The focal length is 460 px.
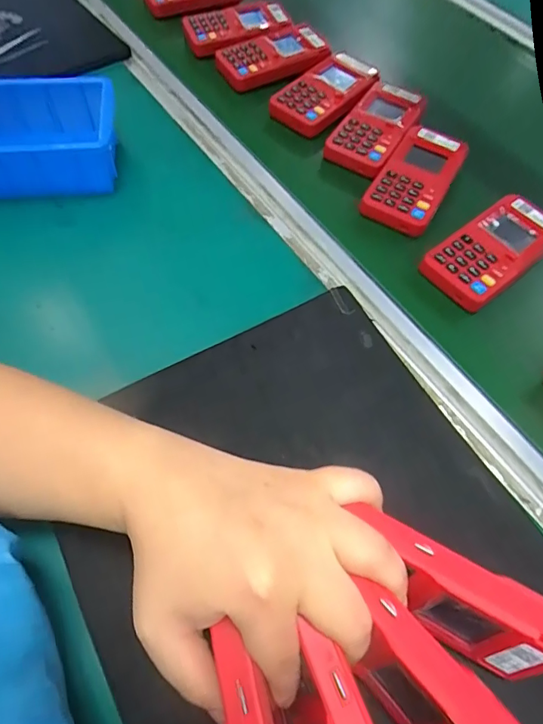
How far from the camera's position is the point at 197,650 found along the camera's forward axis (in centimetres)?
19.8

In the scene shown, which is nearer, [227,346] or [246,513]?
[246,513]

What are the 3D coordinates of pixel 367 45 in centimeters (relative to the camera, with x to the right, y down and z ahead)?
(27.4, -90.7, 132.4)

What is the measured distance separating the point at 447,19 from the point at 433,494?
164.1 cm

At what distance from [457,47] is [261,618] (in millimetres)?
1885

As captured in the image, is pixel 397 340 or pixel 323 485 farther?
pixel 397 340

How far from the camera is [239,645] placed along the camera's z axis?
0.194 m

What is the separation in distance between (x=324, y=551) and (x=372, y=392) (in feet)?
0.462

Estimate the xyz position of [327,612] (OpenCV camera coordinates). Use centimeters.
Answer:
(2.3, 10.3, 19.1)

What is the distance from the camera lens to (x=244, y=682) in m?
0.188

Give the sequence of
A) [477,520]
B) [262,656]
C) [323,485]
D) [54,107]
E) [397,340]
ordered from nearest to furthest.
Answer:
[262,656] → [323,485] → [477,520] → [397,340] → [54,107]

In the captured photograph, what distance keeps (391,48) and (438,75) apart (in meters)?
0.305

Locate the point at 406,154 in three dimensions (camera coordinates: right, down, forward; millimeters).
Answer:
(121, -186, 416)

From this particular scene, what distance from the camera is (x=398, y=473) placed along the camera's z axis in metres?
0.307

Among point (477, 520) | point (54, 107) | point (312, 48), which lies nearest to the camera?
point (477, 520)

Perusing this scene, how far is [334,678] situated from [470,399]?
0.678 ft

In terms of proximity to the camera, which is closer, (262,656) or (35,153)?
(262,656)

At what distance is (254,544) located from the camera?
19.0 cm

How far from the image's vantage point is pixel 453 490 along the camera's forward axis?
0.300m

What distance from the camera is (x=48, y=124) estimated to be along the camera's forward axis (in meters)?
0.447

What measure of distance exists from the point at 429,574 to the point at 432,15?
65.12 inches

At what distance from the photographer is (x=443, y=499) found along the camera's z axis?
30.0 centimetres

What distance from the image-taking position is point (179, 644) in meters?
0.193
